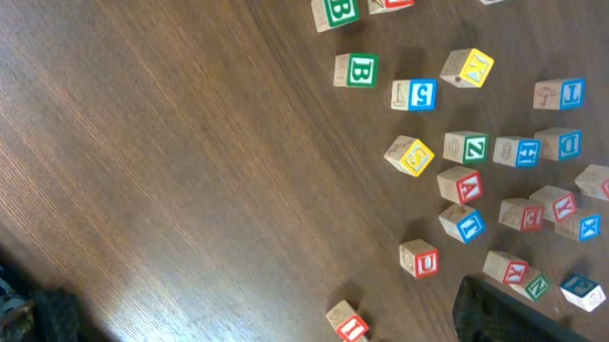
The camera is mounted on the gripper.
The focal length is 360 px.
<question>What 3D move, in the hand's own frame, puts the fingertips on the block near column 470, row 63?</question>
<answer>Right 21.6 cm, up 1.9 cm and forward 30.5 cm</answer>
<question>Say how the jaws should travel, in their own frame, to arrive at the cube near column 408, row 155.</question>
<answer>Right 15.8 cm, down 6.9 cm and forward 27.4 cm</answer>
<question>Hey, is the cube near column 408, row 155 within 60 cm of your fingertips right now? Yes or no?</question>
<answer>Yes</answer>
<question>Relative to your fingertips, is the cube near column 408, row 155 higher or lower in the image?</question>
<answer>Higher</answer>
